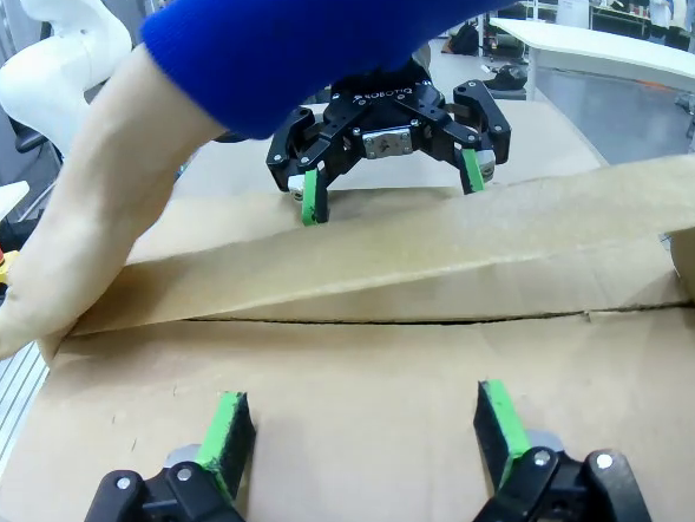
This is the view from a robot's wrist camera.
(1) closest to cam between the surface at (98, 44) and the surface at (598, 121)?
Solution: the surface at (98, 44)
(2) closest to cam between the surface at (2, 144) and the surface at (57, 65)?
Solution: the surface at (57, 65)
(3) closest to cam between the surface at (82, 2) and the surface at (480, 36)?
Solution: the surface at (82, 2)
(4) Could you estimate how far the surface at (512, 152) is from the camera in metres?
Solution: 0.538 m
